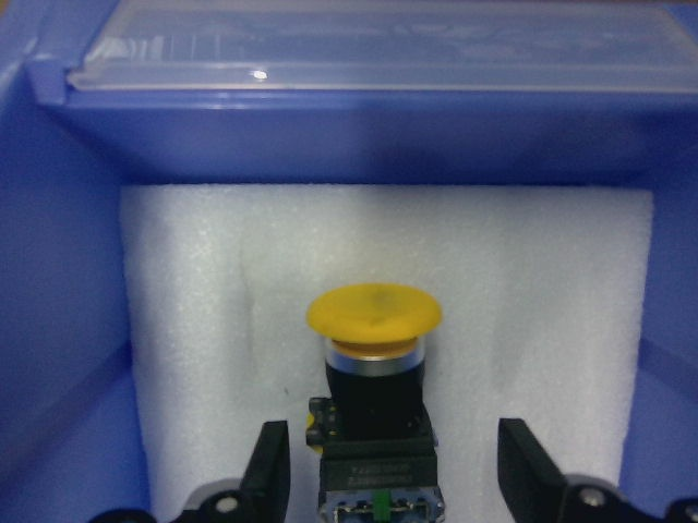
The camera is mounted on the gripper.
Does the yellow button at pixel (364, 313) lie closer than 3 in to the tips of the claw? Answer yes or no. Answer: yes
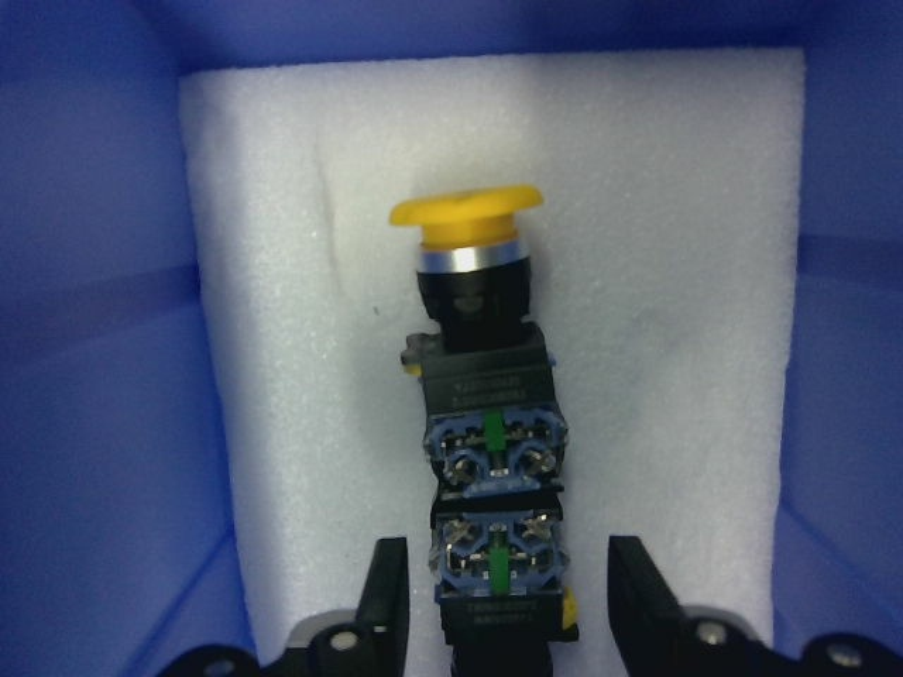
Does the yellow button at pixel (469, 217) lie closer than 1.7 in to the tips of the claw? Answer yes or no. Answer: no
